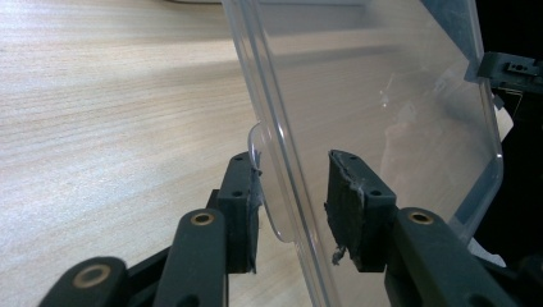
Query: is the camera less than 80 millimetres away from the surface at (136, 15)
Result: No.
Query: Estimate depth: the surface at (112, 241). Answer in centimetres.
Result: Roughly 10.0 centimetres from the viewpoint.
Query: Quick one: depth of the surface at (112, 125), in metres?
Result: Somewhere near 0.119 metres.
